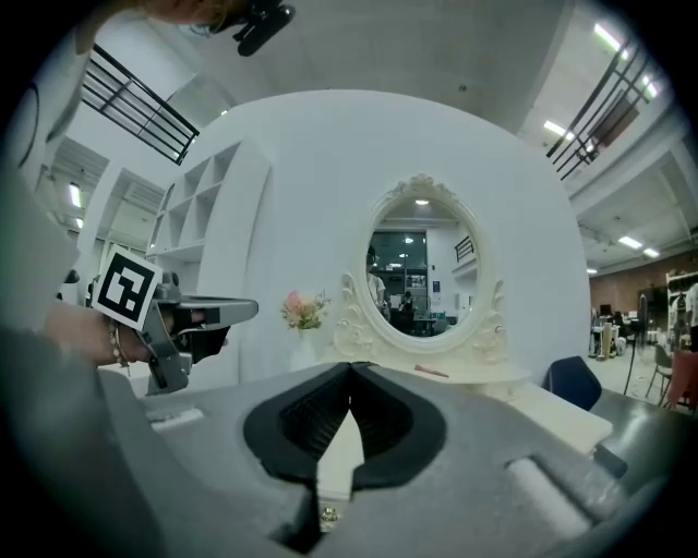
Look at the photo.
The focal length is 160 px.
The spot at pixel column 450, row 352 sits 0.500 m from the camera.
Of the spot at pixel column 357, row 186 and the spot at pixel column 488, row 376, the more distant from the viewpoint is the spot at pixel column 357, row 186.
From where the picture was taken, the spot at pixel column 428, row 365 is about 0.503 m away.
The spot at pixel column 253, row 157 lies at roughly 0.726 m from the camera.
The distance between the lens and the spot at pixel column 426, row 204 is 0.660 m.
